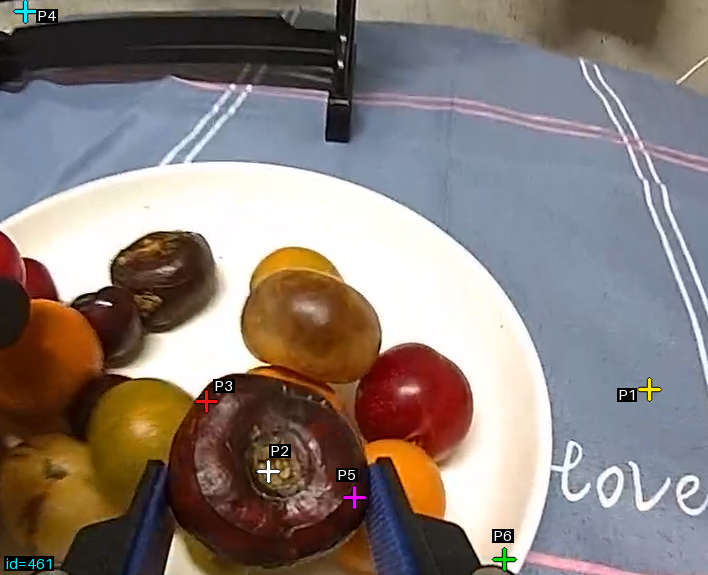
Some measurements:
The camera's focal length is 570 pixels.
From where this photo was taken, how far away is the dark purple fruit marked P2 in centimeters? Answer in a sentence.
That's 10.5 cm.
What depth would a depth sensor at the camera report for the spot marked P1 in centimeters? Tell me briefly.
22.6 cm or so.
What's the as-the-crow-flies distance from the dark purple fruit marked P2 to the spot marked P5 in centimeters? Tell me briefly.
Looks like 1.8 cm.
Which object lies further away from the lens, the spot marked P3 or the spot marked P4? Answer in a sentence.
That's the spot marked P4.
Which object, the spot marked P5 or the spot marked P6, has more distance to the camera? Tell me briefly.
Farther: the spot marked P6
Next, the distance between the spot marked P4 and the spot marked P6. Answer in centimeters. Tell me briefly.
~138.3 cm
